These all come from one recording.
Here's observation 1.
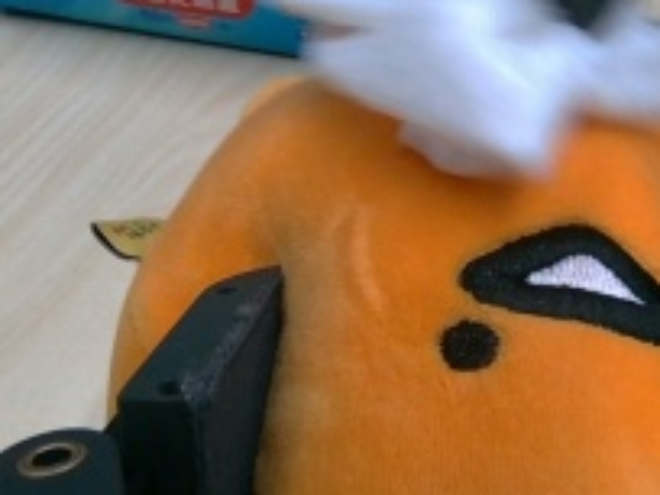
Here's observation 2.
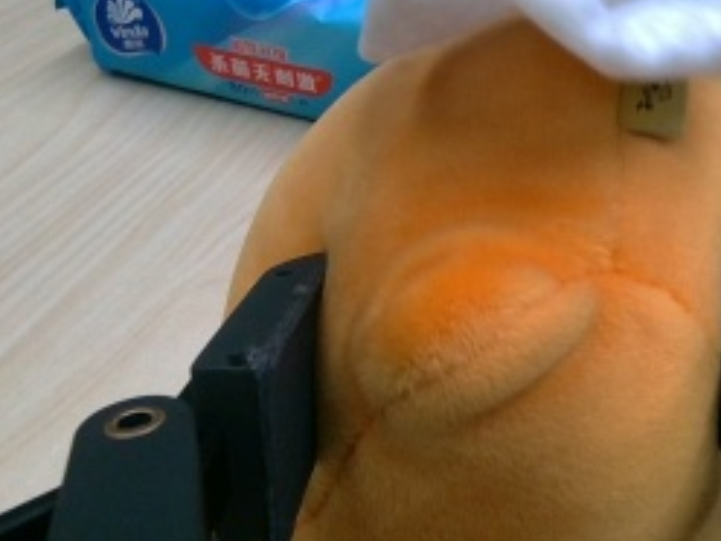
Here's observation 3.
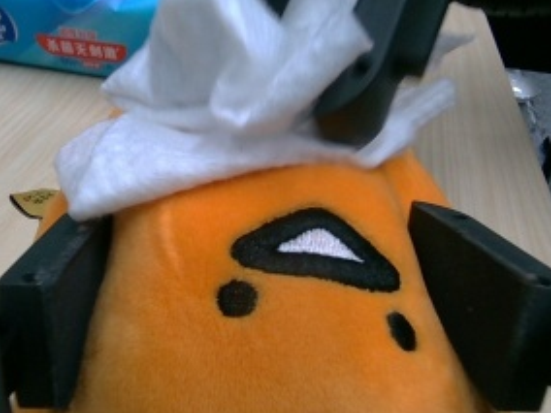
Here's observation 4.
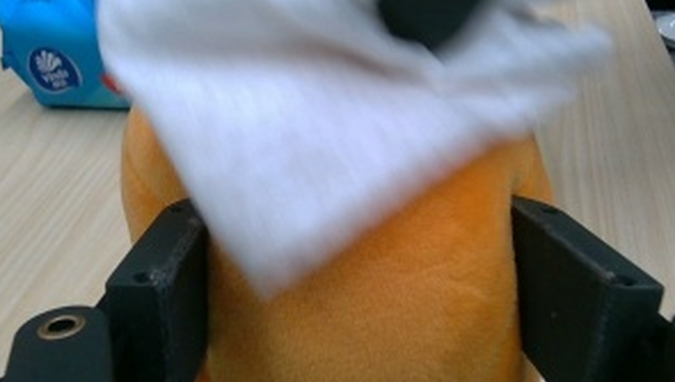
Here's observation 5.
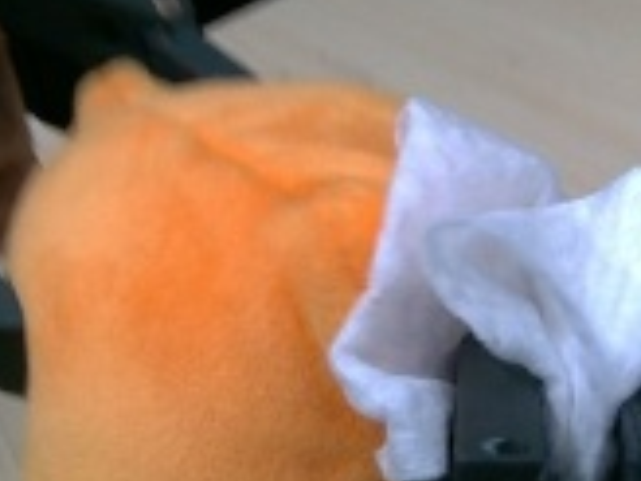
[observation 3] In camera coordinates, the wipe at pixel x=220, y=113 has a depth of 9.0 cm.
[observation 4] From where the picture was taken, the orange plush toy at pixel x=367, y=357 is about 7.8 cm away.
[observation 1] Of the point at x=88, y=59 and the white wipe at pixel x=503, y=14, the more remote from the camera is the point at x=88, y=59.
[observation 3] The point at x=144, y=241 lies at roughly 7.6 cm from the camera.
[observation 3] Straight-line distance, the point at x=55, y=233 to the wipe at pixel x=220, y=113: 4.2 cm.
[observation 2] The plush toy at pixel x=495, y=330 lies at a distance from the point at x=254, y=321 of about 3.0 cm.
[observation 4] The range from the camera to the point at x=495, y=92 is 9.0 cm.
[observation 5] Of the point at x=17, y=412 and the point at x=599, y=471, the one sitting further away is the point at x=17, y=412.
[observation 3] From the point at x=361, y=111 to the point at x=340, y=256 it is 3.5 cm.
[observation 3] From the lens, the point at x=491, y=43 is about 35.7 cm away.
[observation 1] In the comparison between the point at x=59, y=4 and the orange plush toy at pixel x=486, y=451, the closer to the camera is the orange plush toy at pixel x=486, y=451.
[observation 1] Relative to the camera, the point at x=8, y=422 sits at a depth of 18.0 cm.
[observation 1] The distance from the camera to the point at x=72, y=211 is 23.2 cm.
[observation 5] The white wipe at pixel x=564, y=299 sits 8.9 cm from the camera.
